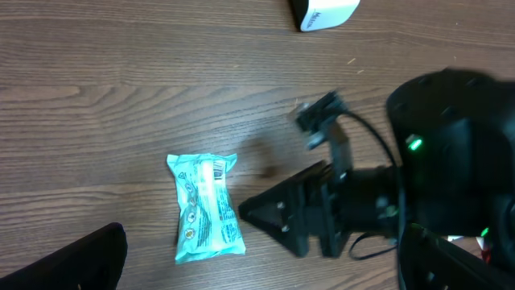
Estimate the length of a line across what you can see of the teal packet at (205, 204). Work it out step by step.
Real size ≈ 12.4 cm
Edges: (201, 153), (210, 257)
Apparent size = √((210 − 201)² + (257 − 153)²) = 104 px
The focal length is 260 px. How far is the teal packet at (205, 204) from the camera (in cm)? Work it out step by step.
Distance = focal length × real size / apparent size = 260 × 12.4 / 104 = 31.0 cm
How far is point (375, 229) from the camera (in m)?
0.21
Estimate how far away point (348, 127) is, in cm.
40.9
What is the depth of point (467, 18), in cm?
51.3
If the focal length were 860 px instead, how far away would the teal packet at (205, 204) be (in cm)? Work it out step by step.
Distance = focal length × real size / apparent size = 860 × 12.4 / 104 = 102.5 cm
